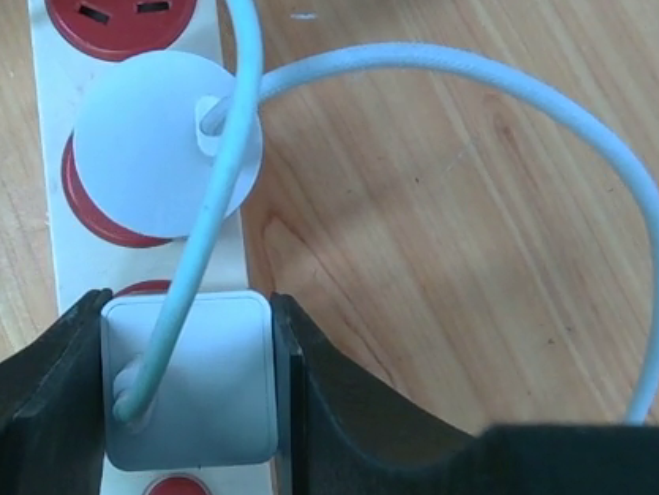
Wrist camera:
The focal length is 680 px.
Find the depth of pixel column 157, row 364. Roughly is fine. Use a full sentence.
From where the picture was taken, pixel column 157, row 364 is about 117 mm away.
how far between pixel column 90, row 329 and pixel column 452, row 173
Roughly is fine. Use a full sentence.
Pixel column 90, row 329 and pixel column 452, row 173 are 112 mm apart.
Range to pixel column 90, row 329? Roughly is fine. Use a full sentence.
Pixel column 90, row 329 has a depth from the camera of 117 mm.
